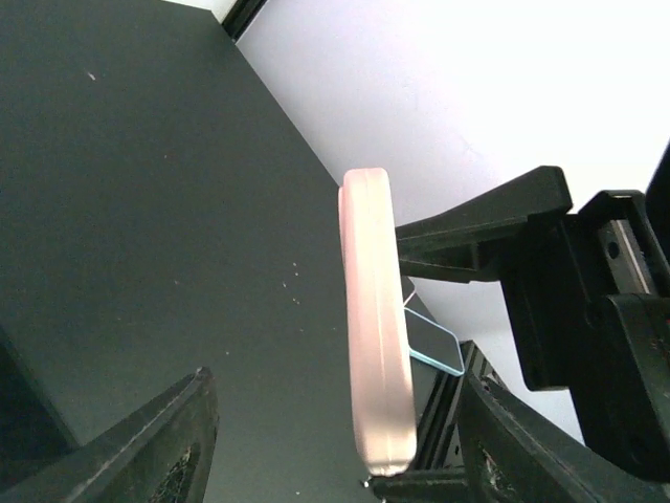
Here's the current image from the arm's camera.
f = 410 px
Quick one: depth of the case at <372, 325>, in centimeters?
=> 8.6 centimeters
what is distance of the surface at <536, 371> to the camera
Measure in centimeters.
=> 16.9 centimeters
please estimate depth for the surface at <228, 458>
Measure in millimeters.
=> 343 millimeters
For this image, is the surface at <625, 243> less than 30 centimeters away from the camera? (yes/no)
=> Yes
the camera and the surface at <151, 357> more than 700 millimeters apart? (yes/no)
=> No
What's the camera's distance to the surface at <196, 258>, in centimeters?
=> 42.0 centimeters
